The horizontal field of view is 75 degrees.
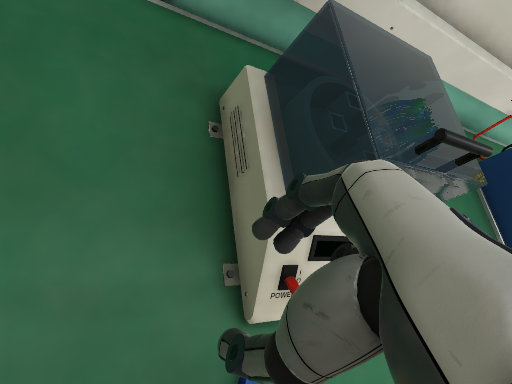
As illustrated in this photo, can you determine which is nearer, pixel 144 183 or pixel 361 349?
pixel 361 349

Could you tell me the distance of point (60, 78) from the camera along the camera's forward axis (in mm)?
383

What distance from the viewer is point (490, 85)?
775 millimetres

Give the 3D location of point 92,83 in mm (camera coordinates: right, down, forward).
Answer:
(-198, -131, 403)

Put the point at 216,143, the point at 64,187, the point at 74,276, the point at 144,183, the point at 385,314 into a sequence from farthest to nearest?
1. the point at 216,143
2. the point at 144,183
3. the point at 64,187
4. the point at 74,276
5. the point at 385,314

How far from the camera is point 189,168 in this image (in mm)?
429

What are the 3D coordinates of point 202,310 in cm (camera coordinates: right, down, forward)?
(-5.9, 13.0, 36.4)

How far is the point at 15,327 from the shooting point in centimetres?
27.4

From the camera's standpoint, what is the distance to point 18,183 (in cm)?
31.7

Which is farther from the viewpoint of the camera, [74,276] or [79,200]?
[79,200]

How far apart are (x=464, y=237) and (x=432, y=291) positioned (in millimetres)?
20

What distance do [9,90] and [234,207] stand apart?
0.274m

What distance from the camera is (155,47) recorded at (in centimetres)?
48.1

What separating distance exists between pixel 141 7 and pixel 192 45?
8.8 cm

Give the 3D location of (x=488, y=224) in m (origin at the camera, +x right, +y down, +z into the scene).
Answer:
(0.597, 0.084, 0.856)

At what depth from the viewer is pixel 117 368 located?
301 millimetres

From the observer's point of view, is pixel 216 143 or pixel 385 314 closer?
pixel 385 314

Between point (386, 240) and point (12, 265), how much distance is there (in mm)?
320

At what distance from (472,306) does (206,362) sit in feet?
1.087

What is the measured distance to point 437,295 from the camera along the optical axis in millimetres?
73

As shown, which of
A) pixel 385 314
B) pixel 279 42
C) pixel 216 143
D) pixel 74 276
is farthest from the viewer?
pixel 279 42

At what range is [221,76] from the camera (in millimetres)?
532

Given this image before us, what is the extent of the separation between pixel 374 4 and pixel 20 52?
498mm
